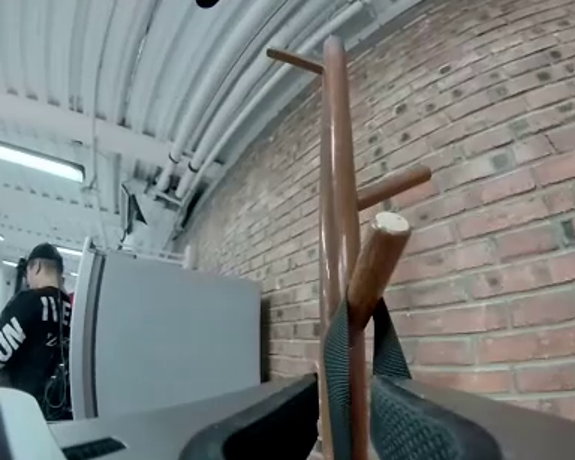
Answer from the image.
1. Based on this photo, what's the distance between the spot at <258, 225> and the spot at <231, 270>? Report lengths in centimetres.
About 32.2 centimetres.
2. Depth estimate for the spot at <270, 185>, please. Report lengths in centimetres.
About 109.0 centimetres.
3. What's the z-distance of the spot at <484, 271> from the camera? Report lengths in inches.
About 11.8 inches.
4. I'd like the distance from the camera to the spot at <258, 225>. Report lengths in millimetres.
About 1069 millimetres.
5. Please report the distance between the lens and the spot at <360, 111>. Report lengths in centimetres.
About 72.0 centimetres.
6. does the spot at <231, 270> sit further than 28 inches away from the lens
Yes.
